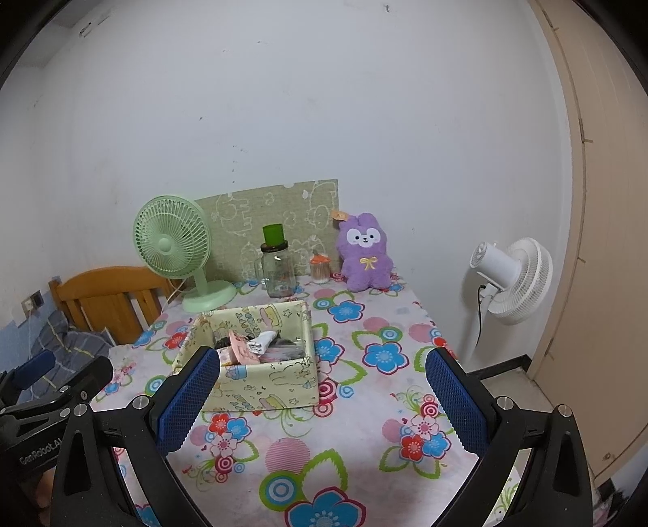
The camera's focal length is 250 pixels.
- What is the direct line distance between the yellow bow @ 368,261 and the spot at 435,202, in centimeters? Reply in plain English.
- The yellow bow @ 368,261 and the spot at 435,202 sit about 31.8cm from each other.
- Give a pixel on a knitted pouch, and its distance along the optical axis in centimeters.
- I can't see the knitted pouch here.
